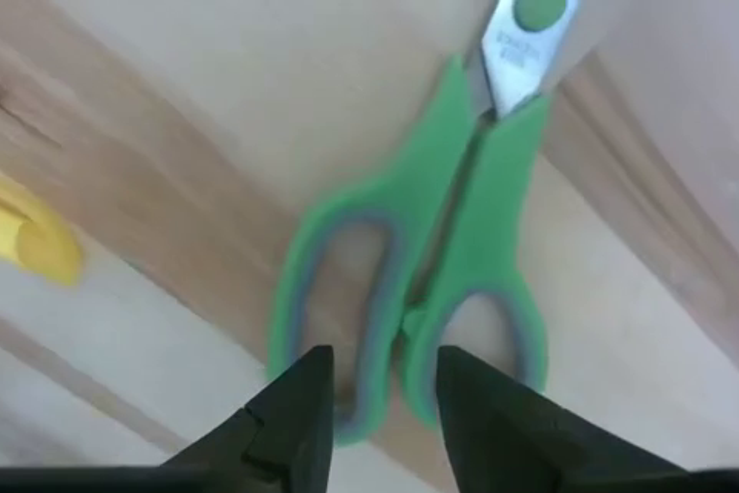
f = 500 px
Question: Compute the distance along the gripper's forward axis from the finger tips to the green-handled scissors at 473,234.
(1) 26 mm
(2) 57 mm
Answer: 1

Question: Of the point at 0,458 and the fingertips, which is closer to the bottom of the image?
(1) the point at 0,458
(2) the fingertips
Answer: 1

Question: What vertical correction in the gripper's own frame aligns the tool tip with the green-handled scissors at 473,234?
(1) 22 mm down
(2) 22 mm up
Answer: 2

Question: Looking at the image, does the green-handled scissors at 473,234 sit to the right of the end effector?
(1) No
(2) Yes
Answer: 2

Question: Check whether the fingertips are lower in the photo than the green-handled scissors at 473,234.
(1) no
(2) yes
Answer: 2

